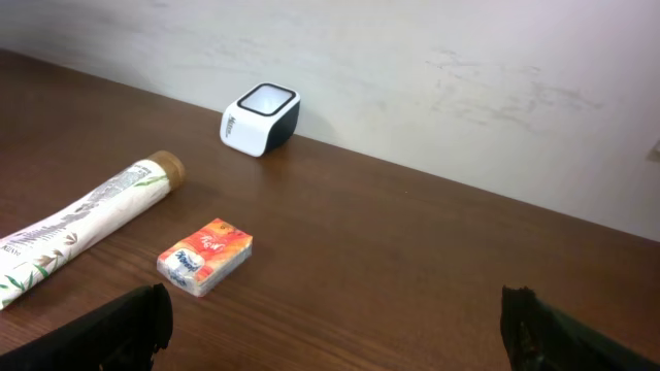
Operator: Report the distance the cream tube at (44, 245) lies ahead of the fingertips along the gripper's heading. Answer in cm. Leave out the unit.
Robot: 15.2
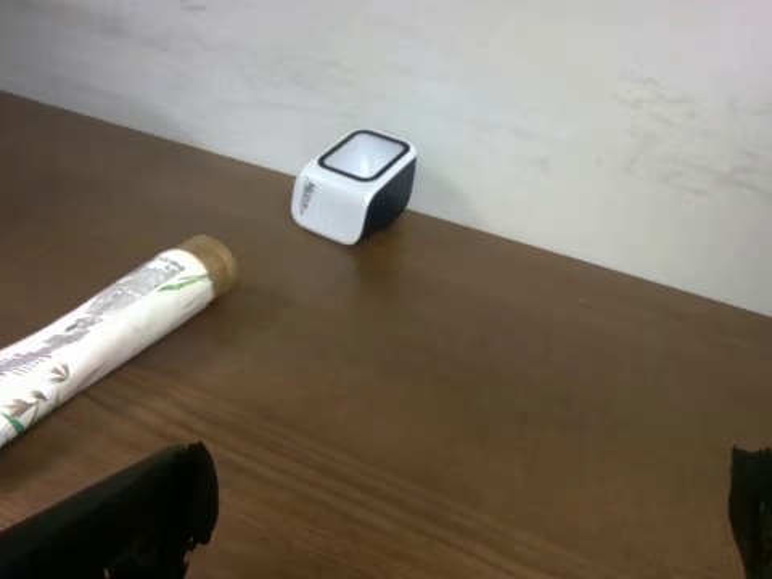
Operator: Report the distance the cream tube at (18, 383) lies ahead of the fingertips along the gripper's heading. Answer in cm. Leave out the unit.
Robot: 15.2
